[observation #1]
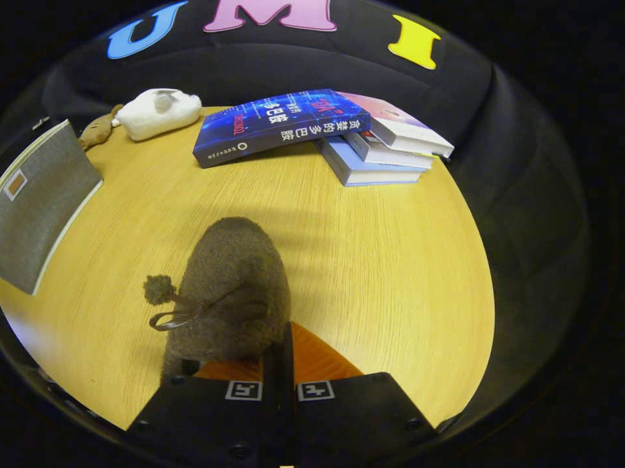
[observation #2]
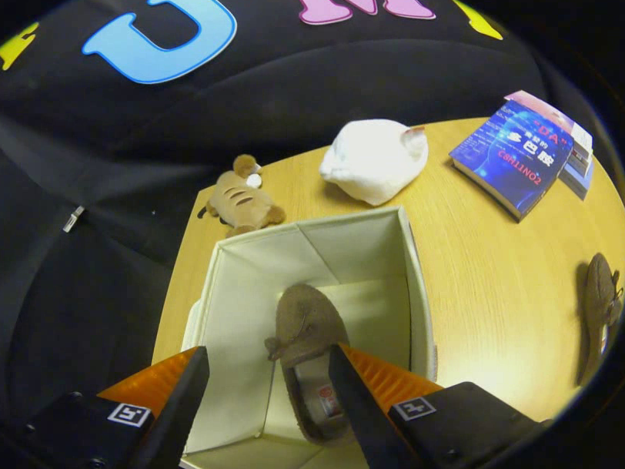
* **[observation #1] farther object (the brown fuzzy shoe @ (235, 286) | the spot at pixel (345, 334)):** the spot at pixel (345, 334)
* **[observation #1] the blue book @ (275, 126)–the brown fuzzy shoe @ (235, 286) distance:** 24 centimetres
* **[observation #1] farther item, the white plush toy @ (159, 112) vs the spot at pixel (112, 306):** the white plush toy @ (159, 112)
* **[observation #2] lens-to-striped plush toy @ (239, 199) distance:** 47 centimetres
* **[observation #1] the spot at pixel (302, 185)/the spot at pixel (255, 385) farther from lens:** the spot at pixel (302, 185)
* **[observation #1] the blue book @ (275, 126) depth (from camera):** 25 centimetres
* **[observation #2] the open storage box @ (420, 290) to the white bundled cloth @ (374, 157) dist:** 25 centimetres
